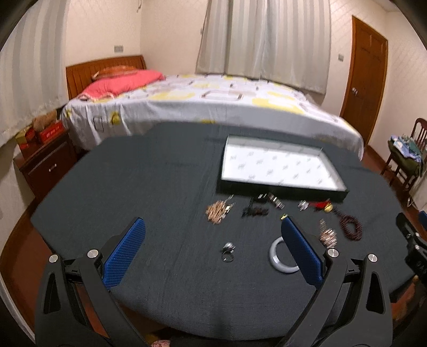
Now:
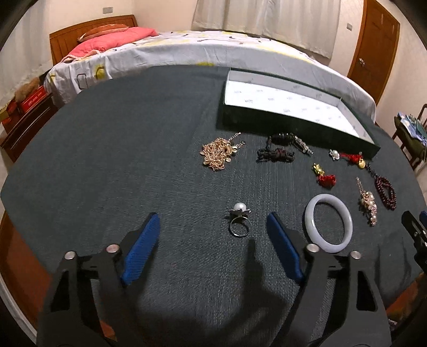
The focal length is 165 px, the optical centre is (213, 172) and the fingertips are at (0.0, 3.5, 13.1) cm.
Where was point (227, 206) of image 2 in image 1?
[222, 245]
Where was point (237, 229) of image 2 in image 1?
[226, 257]
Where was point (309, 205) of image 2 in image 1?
[273, 244]
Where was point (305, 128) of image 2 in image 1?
[280, 189]
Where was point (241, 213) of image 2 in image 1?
[229, 248]
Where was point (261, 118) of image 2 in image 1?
[247, 185]
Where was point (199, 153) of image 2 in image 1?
[205, 213]
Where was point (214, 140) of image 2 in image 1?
[214, 203]
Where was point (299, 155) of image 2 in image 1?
[273, 209]
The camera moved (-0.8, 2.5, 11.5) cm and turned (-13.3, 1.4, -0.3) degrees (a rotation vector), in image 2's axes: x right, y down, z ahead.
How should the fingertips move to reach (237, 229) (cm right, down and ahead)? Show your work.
In image 1: (226, 257)
Lens distortion: noticeable, but triangulation still works here
Corrected for the turn = (226, 257) rotated by (13.3, -1.4, 0.3) degrees = (221, 213)
Shift in x = 221 − 237 = -16 px
Pixels from centre = 221 − 213 = 8 px
Depth = (focal length × move right − pixels from centre × move ahead) / shift = (165 × (-0.8) − 8 × 11.5) / (-16) = (-132 − 92) / (-16) = -224 / (-16) = 14.0 cm
Right of the camera ≈ 2.1 cm
Down from the camera ≈ 5.1 cm
Offset = (right, down, depth) − fingertips = (2.1, 5.1, 14.0) − (0.0, 3.5, 13.1) = (2.1, 1.6, 0.9) cm
If I closed now, would that point be between the fingertips? maybe
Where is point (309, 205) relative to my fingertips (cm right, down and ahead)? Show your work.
In image 1: (273, 244)
Lens distortion: too large to triangulate
Depth by eye ≈ 14.7 cm
Right of the camera ≈ 9.9 cm
Down from the camera ≈ 3.5 cm
Offset = (right, down, depth) − fingertips = (9.9, 3.5, 14.7) − (0.0, 3.5, 13.1) = (9.9, 0.0, 1.6) cm
If I closed now, would that point be between the fingertips? no
